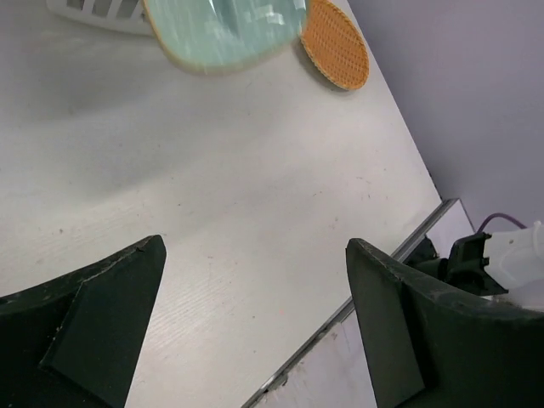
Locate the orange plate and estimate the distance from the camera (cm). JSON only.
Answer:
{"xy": [338, 44], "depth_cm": 60.6}

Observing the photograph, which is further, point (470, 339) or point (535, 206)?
point (535, 206)

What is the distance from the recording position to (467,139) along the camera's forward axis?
694 millimetres

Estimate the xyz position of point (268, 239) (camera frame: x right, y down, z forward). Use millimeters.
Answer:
(3, 41, 425)

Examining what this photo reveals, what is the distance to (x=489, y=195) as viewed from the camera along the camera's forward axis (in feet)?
2.328

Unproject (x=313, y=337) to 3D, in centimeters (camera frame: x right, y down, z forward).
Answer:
(6.2, 16.8, 43.1)

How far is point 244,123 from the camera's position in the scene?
0.446 metres

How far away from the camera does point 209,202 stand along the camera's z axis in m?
0.389

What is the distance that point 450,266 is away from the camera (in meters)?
0.498

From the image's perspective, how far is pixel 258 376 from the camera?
0.373 meters

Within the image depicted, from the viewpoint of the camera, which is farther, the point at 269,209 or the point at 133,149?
the point at 269,209

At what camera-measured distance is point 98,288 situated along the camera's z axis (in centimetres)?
9.4

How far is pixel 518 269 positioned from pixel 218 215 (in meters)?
0.391

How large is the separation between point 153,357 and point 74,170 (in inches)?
7.58

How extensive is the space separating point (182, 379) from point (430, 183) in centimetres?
62.0

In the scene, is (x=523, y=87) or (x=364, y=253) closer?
(x=364, y=253)

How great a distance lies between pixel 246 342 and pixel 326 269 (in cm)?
15.9

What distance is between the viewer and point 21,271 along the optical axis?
0.272 meters
